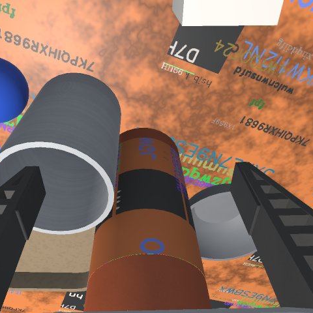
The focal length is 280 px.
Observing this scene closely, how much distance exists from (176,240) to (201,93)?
11.6 centimetres

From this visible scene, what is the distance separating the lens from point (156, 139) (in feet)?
0.714

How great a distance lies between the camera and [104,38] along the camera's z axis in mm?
187

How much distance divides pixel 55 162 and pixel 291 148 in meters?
0.195

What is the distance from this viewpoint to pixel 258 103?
8.78 inches

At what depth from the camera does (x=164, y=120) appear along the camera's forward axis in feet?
0.742

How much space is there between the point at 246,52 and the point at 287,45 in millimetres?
27

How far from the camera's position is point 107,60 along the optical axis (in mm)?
195

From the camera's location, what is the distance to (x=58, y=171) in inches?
7.95

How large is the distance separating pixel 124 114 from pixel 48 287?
0.232 m

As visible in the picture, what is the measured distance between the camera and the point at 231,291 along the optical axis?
1.262 ft

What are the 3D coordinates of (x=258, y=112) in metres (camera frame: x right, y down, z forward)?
(0.080, -0.034, 0.227)

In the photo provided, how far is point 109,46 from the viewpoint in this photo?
190 mm

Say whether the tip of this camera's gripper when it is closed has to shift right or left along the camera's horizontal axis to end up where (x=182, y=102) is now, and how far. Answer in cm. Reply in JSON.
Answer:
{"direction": "right", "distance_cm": 2.8}

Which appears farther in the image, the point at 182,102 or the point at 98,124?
the point at 182,102

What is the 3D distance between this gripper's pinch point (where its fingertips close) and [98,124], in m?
0.047

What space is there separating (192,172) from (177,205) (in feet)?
0.308

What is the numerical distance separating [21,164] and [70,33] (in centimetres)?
9.1

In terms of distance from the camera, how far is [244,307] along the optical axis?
41.2cm

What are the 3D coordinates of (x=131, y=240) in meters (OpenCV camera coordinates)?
(-0.012, 0.042, 0.141)

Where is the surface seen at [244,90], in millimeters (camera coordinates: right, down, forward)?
(65, -49, 216)
